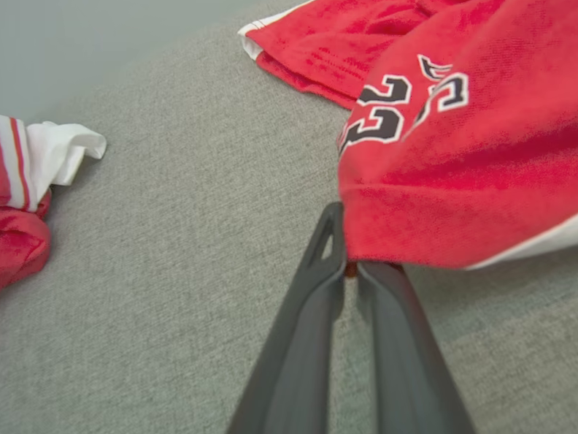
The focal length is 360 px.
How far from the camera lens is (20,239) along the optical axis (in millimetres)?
205

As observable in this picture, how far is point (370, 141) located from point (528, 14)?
54mm

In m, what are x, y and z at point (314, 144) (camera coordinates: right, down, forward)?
(0.013, -0.036, 0.176)

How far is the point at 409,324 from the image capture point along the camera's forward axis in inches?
2.54

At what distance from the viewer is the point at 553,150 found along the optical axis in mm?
83

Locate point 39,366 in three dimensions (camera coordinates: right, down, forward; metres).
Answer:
(-0.112, 0.067, 0.176)

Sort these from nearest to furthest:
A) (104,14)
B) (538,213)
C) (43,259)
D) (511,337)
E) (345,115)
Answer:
1. (538,213)
2. (511,337)
3. (345,115)
4. (43,259)
5. (104,14)

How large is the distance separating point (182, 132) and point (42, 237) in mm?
93

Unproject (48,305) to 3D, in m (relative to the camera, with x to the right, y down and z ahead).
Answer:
(-0.119, 0.044, 0.193)

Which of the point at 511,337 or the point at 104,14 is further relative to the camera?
the point at 104,14

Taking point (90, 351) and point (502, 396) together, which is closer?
point (502, 396)

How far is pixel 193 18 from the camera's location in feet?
1.639

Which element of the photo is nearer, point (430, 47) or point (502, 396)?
point (502, 396)

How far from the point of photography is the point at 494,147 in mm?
82

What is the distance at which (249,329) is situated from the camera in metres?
0.144

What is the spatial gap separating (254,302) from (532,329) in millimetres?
100

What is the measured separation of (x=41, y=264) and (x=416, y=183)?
205mm

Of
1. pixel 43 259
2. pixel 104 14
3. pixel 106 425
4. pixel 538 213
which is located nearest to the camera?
pixel 538 213

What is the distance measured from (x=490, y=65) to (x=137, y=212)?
0.592 ft

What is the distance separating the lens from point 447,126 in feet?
0.277

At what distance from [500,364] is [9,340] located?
22.2 centimetres

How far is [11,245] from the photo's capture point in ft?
0.664

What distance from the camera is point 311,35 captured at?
20.5 cm
